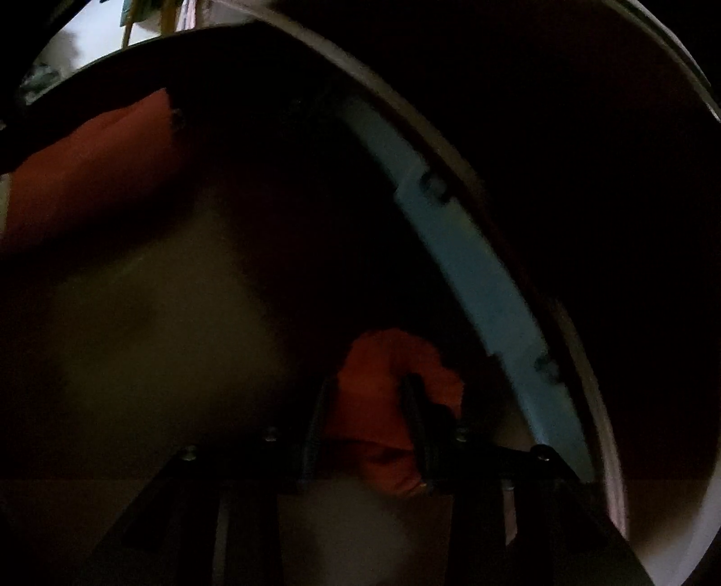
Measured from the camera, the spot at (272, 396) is 12 centimetres away.
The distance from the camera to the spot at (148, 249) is 11 centimetres.
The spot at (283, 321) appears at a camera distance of 13 centimetres.
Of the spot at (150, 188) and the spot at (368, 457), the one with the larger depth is the spot at (150, 188).
